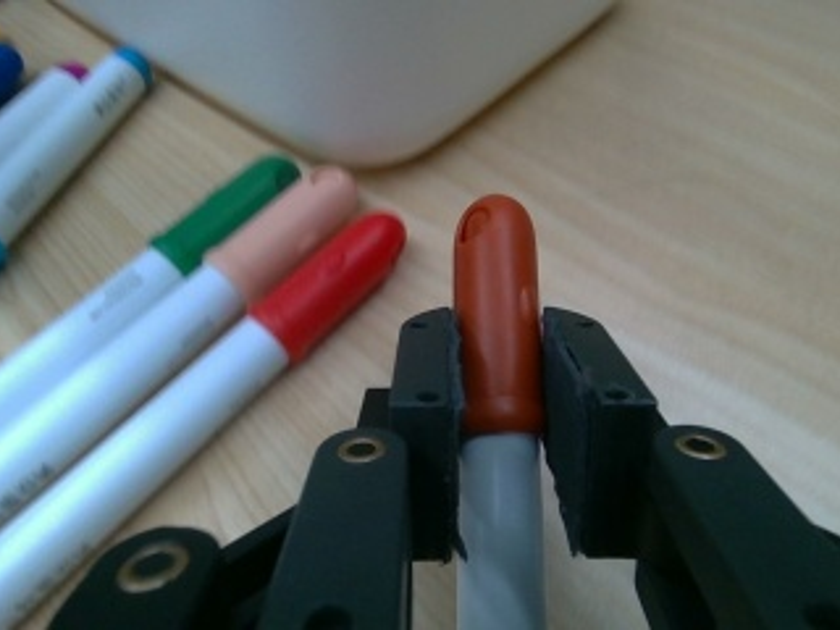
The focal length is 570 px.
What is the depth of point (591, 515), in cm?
7.5
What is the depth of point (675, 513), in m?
0.061
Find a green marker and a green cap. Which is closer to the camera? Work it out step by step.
Green marker: pixel (69, 339), depth ≈ 13.4 cm
Green cap: pixel (232, 203), depth ≈ 15.6 cm
Compare the depths: 13.4 < 15.6
Closer to the camera: green marker
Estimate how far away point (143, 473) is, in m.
0.117
